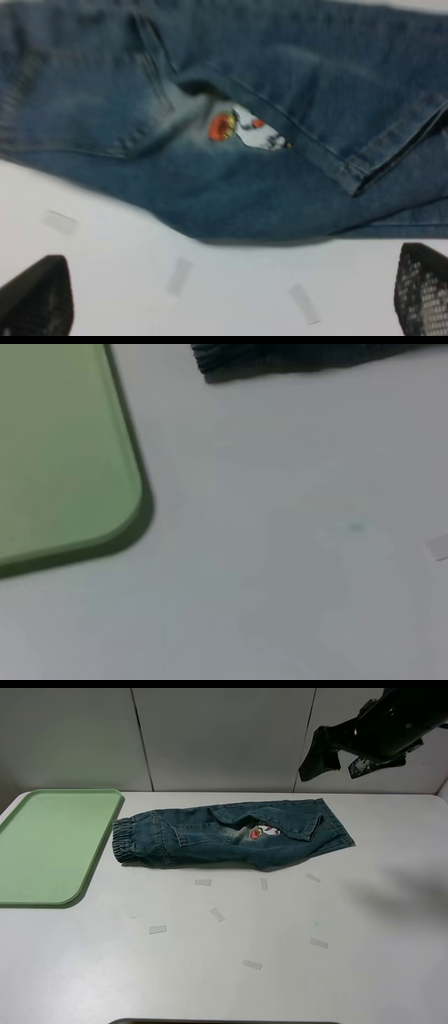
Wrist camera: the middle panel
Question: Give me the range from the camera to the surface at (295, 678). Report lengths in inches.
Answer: About 14.1 in.

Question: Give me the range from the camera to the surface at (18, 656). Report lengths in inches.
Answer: About 14.1 in.

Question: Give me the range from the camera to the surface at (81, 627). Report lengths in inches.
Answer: About 14.5 in.

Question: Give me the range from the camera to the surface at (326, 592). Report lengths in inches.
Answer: About 15.1 in.

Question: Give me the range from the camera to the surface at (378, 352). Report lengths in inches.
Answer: About 18.6 in.

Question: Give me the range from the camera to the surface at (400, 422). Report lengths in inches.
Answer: About 17.7 in.

